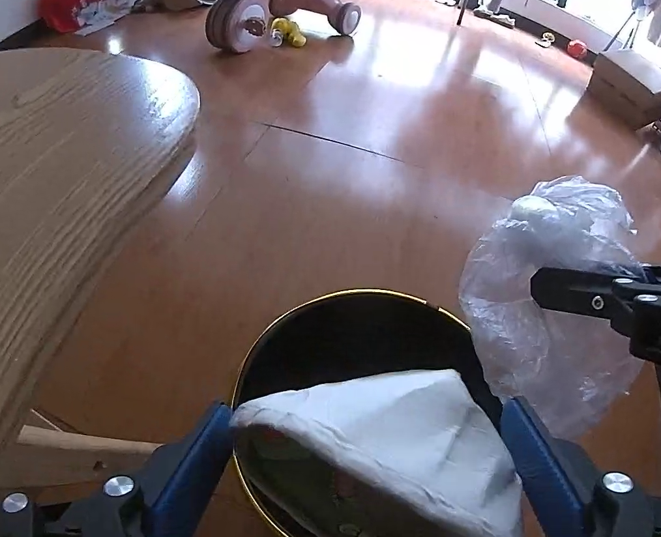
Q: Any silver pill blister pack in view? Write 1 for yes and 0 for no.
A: 0
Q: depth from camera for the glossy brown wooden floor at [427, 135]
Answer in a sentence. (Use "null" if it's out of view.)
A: I'd estimate 1062 millimetres.
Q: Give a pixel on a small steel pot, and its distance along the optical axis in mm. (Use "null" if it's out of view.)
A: null
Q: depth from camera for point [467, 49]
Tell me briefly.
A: About 1699 millimetres from the camera.
